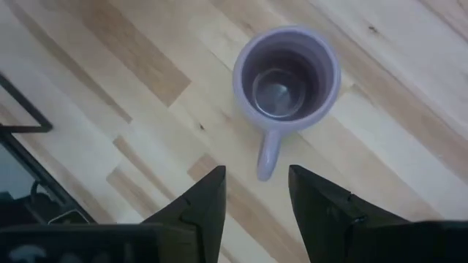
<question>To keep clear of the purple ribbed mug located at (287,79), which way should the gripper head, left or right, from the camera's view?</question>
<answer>left</answer>
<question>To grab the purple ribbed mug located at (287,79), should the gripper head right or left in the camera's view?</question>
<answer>right</answer>
